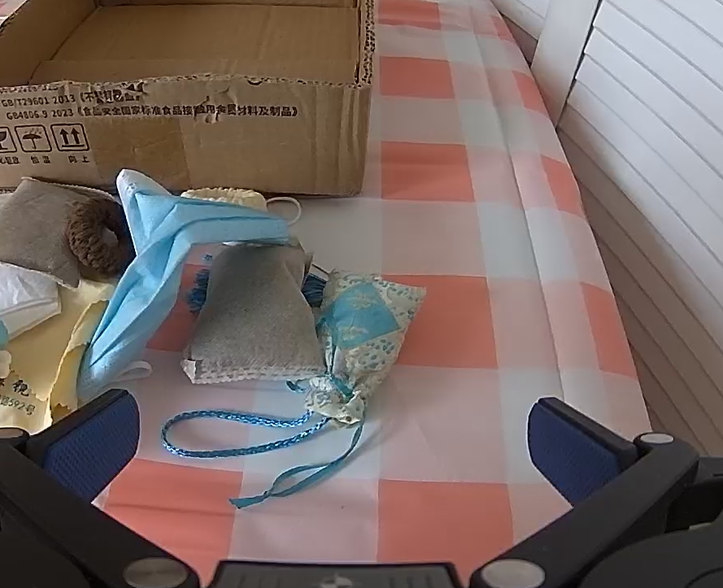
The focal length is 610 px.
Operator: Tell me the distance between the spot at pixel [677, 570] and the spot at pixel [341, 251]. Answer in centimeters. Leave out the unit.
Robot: 27
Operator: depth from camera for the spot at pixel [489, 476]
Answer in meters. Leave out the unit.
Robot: 0.25
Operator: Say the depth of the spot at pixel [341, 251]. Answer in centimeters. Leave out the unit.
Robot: 32
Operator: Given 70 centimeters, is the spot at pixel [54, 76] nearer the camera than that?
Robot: Yep.
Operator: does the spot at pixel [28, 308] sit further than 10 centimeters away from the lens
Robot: Yep.
